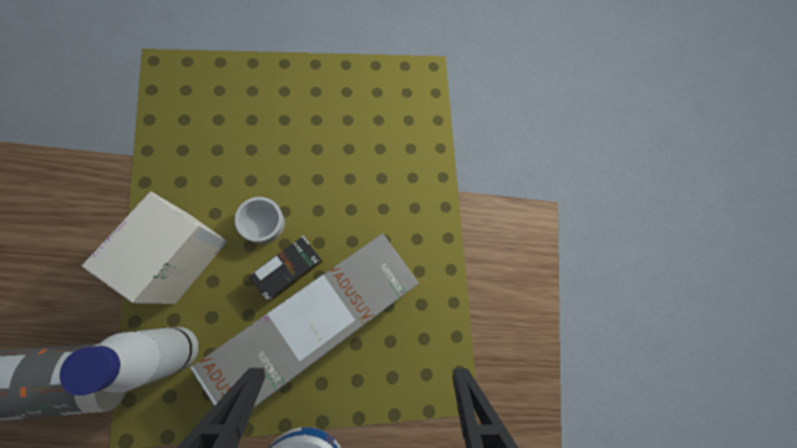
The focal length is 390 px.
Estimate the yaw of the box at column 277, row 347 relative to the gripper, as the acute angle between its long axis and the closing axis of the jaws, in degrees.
around 37 deg
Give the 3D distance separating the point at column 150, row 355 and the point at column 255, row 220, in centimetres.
around 16.5 cm
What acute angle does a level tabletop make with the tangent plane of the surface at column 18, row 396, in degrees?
around 14 deg
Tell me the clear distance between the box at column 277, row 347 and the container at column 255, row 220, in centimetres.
around 6.4 cm
